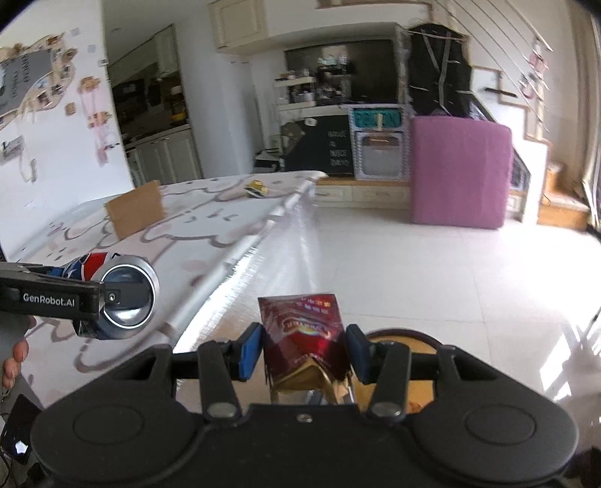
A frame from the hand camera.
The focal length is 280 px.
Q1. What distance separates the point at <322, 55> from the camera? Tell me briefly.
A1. Measured from the camera, the point at <322, 55> is 2.0m away.

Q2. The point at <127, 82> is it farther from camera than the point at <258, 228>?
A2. yes

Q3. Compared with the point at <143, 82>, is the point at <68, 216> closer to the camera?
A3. yes

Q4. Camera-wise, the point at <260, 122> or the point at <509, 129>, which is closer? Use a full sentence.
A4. Between the point at <509, 129> and the point at <260, 122>, the nearer to the camera turns out to be the point at <509, 129>.

